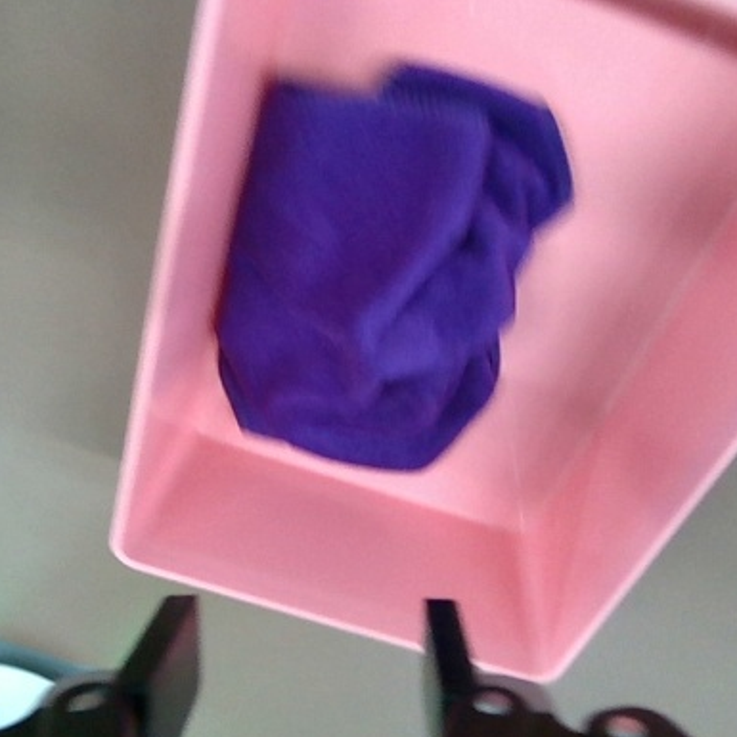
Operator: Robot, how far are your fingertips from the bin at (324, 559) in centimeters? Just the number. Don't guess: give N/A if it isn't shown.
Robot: 26.5
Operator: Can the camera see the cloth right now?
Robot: Yes
